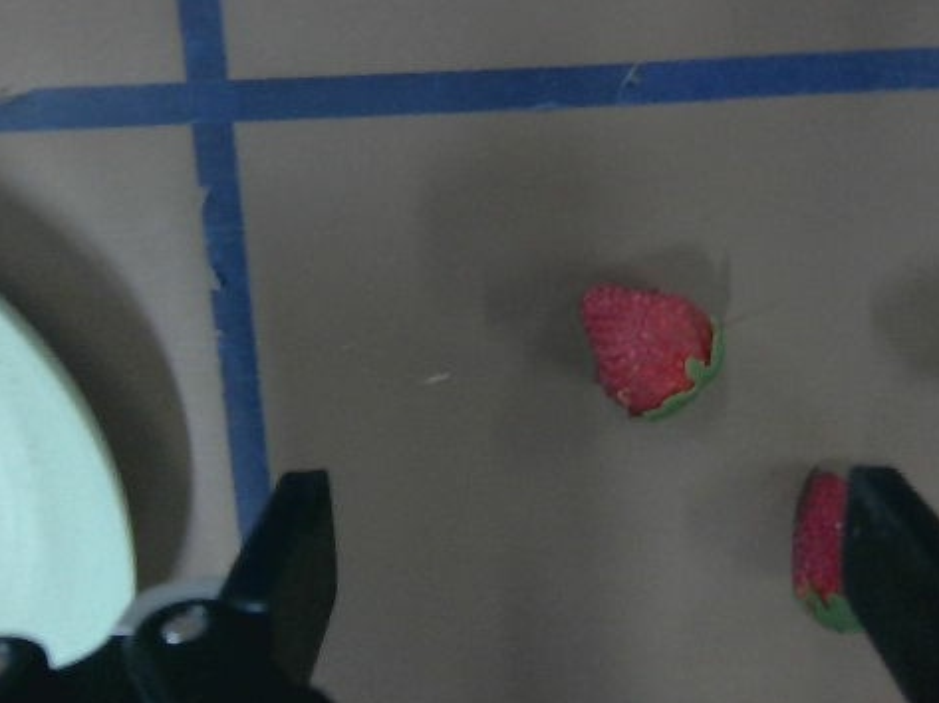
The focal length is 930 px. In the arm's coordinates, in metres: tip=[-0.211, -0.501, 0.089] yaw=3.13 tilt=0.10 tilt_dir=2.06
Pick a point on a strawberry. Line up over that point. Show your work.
Strawberry: at (656, 342)
Spot straight below the gripper: (556, 337)
Error right in the image ~ 0.022 m
Error up in the image ~ 0.006 m
Image right, in the arm's axes = (cos(yaw), sin(yaw)) = (cos(3.13), sin(3.13)) = (-1.000, 0.012)
Image up, in the arm's axes = (-sin(yaw), cos(yaw)) = (-0.012, -1.000)
Move = error right * image right + error up * image up = 0.022 * (-1.000, 0.012) + 0.006 * (-0.012, -1.000) = (-0.022, -0.006) m
Goal = tip + move = (-0.211, -0.501) + (-0.022, -0.006) = (-0.233, -0.507) m
Length of the move = sqrt((-0.022)**2 + (-0.006)**2) = 0.023 m
Lined up already (within 0.02 m)? 0.023 >= 0.02, so no
